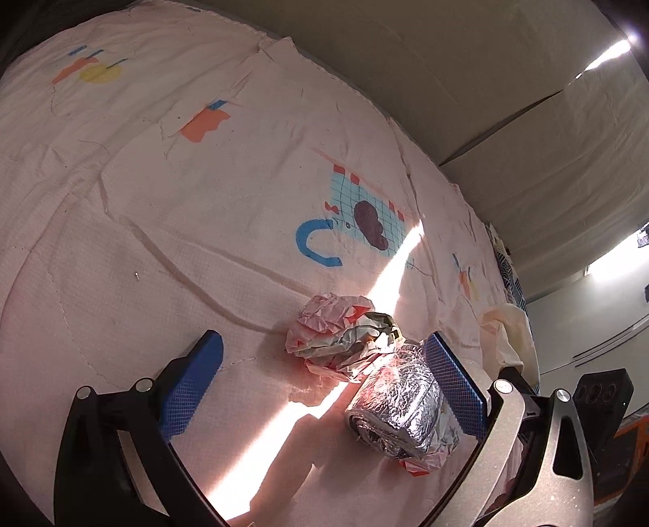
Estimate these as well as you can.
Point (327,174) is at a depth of 23.0 cm.
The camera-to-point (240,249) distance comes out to 13.8 cm.
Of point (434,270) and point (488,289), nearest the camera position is point (434,270).
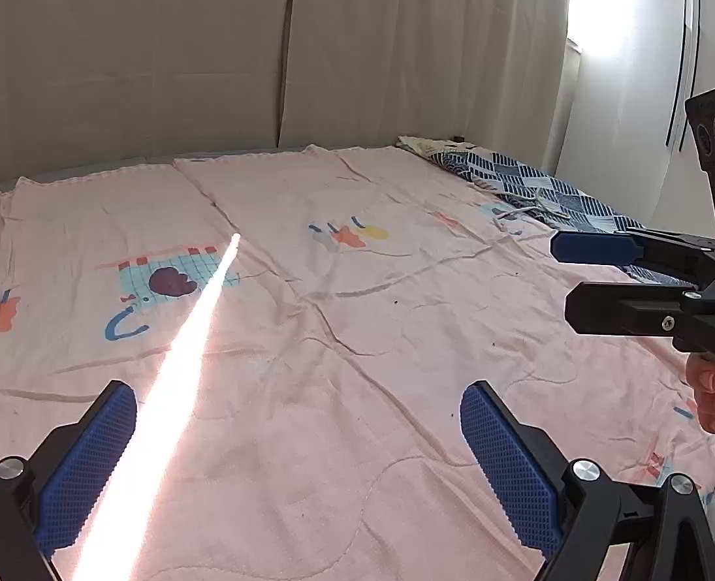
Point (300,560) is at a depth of 17.7 cm.
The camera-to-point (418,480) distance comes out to 23.3 cm.
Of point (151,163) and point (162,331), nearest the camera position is point (162,331).
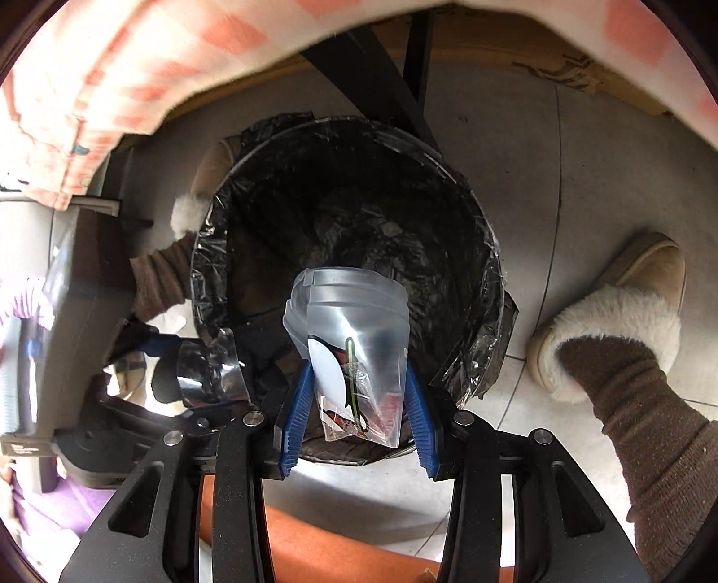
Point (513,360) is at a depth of 28.8 cm.
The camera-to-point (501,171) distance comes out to 27.1 cm.
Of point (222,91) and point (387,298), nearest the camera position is point (387,298).
